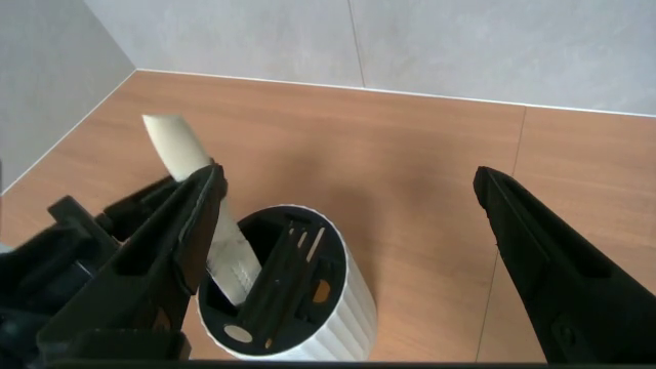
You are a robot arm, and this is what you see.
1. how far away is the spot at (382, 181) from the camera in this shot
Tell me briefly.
About 23.8 inches.
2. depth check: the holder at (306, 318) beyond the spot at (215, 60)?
no
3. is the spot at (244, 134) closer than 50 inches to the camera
yes
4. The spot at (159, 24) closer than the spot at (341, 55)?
no
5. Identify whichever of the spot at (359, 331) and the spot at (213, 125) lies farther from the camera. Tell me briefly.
The farther one is the spot at (213, 125).
